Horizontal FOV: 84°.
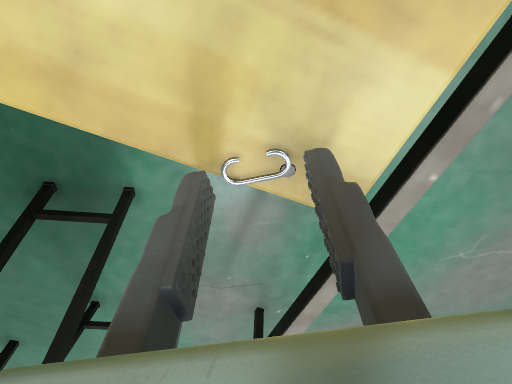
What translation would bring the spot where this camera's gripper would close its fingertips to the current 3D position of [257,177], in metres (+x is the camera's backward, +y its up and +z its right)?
(-0.004, -0.007, 0.000)

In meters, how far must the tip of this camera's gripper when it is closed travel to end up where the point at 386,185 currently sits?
0.189

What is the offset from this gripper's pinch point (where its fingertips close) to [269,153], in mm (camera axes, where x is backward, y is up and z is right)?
(4, 4, 6)

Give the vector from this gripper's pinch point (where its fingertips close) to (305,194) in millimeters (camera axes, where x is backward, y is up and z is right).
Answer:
(-11, -15, 25)

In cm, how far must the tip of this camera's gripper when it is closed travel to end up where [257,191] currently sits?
55.5

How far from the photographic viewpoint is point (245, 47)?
0.108m

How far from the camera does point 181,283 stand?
3.05 inches

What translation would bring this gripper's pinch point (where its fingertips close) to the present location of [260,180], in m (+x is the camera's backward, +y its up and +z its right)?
(-0.004, -0.008, 0.002)

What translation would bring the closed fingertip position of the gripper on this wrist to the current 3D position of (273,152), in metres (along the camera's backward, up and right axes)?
(0.004, 0.004, 0.007)

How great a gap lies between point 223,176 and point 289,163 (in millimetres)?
32

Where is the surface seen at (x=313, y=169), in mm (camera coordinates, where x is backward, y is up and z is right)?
(-104, 8, 21)

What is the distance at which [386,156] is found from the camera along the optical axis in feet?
0.438

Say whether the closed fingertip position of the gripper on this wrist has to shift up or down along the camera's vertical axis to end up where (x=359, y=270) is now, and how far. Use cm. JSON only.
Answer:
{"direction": "down", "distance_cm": 3.1}

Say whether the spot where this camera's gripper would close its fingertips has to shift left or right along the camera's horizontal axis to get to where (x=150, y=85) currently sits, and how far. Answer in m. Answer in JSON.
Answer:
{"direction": "left", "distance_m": 0.043}

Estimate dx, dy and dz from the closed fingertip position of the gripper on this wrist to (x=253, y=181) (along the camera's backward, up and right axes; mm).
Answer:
(-5, -9, -2)

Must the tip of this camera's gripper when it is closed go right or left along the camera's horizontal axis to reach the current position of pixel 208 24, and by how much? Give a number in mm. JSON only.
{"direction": "left", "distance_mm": 18}

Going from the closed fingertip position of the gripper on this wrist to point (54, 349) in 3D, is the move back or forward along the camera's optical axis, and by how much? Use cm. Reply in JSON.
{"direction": "forward", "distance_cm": 30.7}

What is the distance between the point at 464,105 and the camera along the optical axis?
0.712ft

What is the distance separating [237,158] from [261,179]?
0.052 feet
